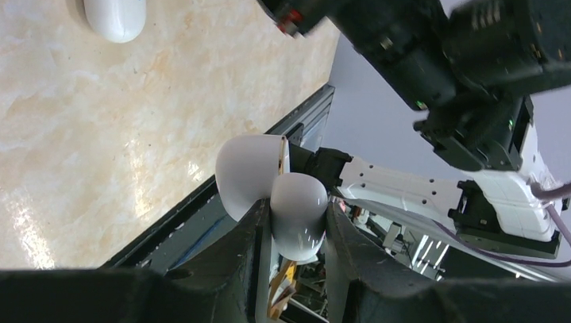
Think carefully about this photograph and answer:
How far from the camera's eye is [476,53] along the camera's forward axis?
0.203 m

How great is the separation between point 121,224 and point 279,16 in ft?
0.793

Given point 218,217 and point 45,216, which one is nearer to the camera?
point 45,216

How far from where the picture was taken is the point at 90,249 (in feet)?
1.012

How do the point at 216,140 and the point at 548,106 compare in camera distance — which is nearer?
the point at 216,140

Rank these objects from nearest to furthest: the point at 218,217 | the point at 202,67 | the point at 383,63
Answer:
the point at 383,63, the point at 202,67, the point at 218,217

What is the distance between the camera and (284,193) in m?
0.125

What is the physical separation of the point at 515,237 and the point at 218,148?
393 mm

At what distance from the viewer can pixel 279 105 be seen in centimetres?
59.6

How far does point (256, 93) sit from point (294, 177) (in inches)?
15.26

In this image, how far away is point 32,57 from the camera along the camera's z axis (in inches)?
8.01

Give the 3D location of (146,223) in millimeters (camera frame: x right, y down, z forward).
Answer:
(-149, 67, 371)

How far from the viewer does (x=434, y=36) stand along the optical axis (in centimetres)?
23.0

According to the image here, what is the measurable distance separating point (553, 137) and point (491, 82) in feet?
2.187

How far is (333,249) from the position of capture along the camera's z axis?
9.8 cm

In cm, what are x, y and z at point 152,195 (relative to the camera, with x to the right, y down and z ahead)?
(-13.8, 3.6, 36.2)

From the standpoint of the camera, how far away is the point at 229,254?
0.289 ft

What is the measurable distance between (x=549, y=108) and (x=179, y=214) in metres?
0.750

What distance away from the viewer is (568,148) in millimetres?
708

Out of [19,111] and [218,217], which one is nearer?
[19,111]

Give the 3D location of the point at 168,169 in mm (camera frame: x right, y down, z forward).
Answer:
(-124, 9, 370)

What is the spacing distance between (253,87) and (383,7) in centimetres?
28.3

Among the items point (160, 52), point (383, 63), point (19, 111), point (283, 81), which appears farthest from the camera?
point (283, 81)
